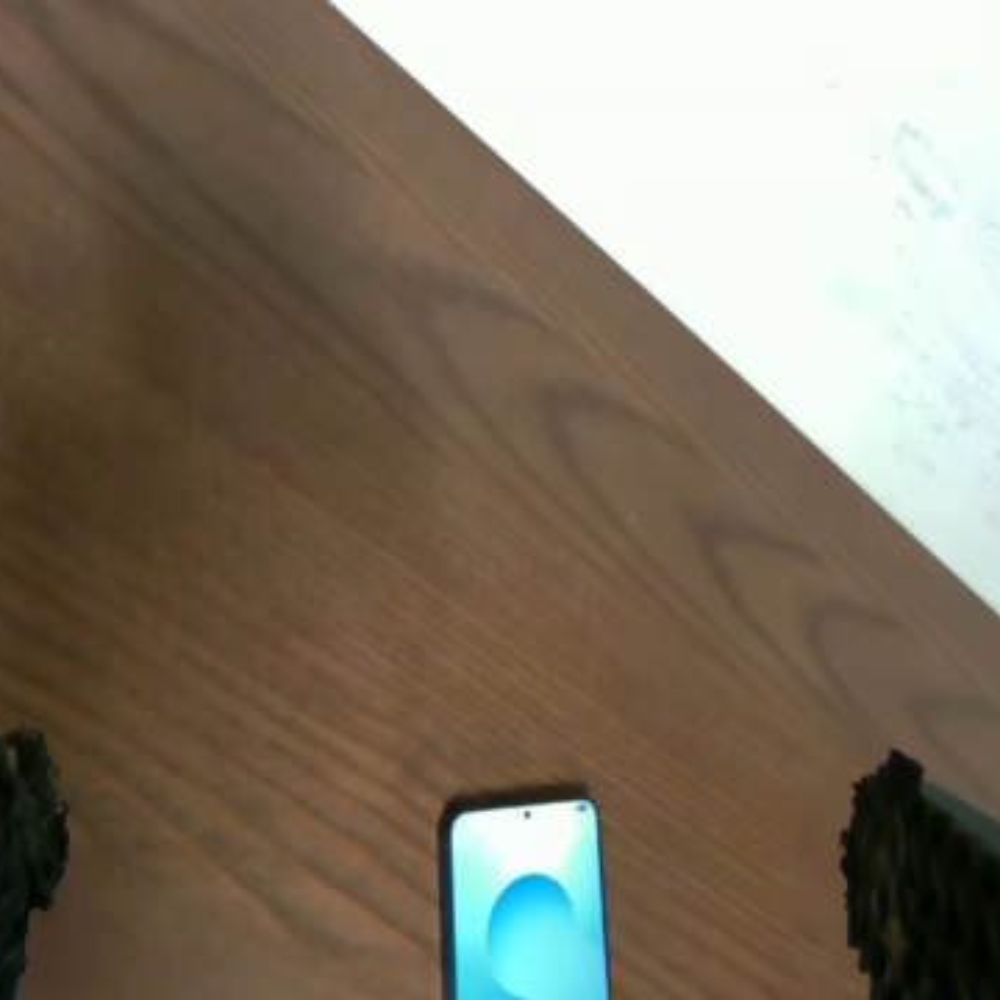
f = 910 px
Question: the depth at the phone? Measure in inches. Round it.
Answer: 14

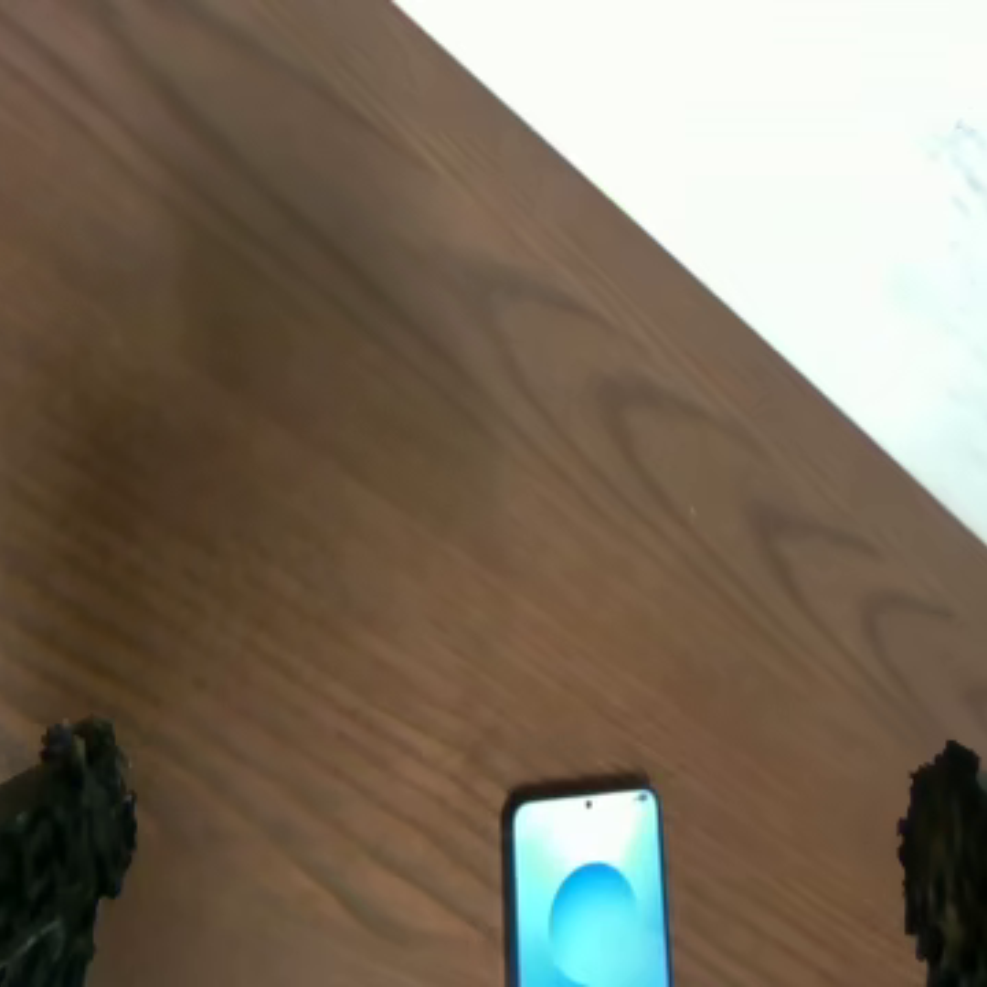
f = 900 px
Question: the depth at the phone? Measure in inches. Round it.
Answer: 14

